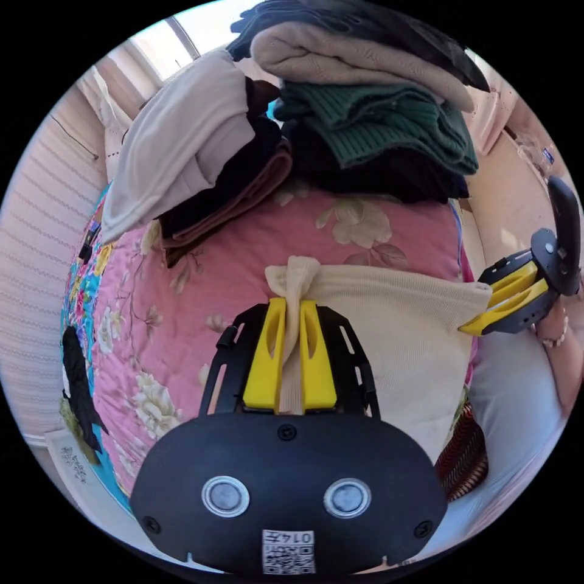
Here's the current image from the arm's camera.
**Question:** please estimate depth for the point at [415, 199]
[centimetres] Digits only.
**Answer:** 19.4

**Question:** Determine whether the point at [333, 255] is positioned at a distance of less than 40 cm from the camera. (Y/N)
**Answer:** Y.

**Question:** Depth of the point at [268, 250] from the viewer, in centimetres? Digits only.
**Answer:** 22.2

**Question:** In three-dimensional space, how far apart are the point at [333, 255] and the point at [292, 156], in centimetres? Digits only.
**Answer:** 14.6

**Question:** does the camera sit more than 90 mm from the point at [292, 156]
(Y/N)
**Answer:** Y.

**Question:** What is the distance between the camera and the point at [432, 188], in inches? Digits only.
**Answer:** 6.4

